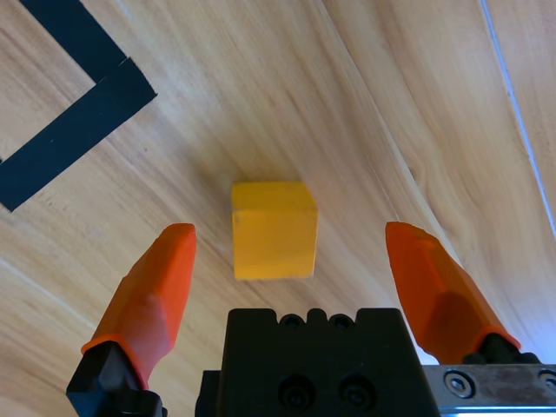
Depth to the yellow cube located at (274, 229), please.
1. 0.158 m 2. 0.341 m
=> 1
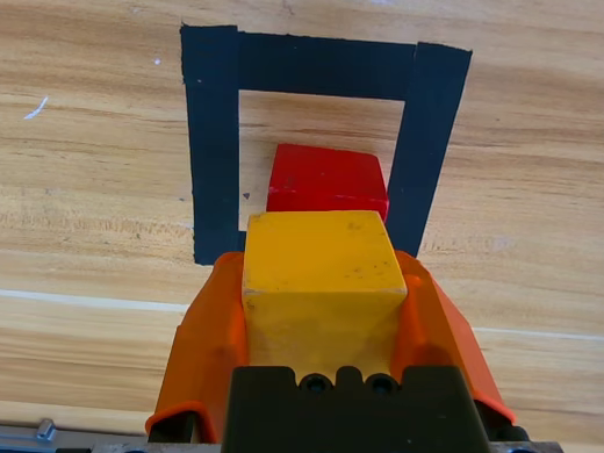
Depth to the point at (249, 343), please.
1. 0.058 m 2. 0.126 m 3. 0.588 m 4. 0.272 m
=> 2
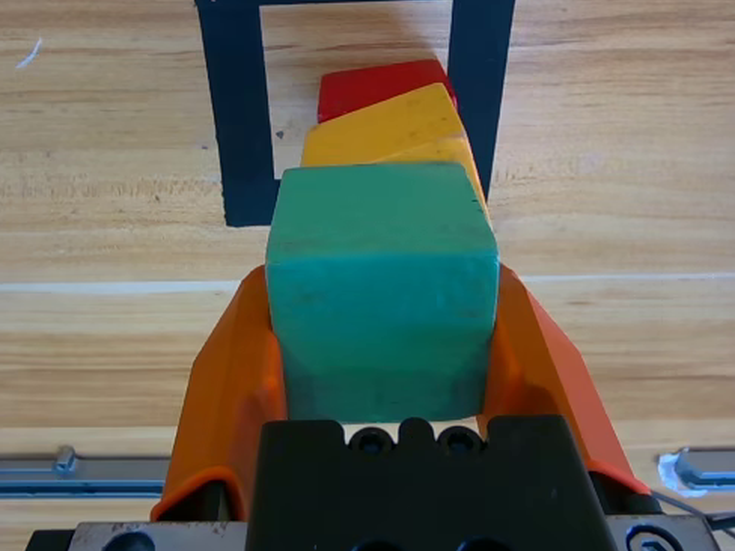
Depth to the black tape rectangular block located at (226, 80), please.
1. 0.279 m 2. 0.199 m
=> 2
